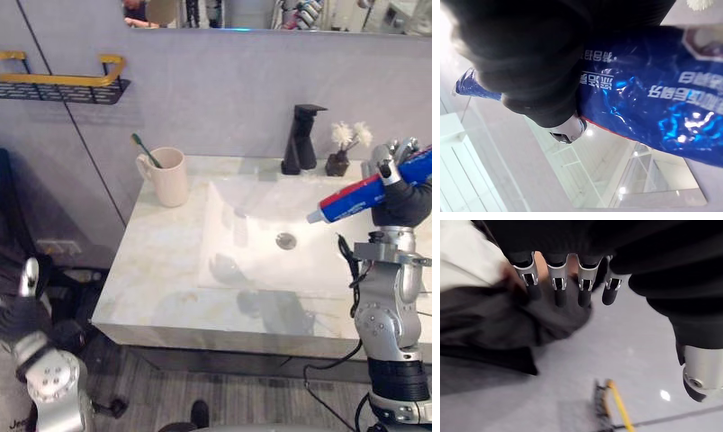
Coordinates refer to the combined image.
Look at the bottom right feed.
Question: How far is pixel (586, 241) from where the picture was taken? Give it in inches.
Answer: 3.8 inches.

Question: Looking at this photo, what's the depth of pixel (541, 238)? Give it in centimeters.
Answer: 9.9 centimeters.

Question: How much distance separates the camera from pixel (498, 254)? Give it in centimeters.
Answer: 31.1 centimeters.

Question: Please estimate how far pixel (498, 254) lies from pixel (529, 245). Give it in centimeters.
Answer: 25.3 centimeters.

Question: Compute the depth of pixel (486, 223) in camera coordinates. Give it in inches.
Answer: 3.5 inches.

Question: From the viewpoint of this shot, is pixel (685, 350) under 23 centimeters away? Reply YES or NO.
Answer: YES.

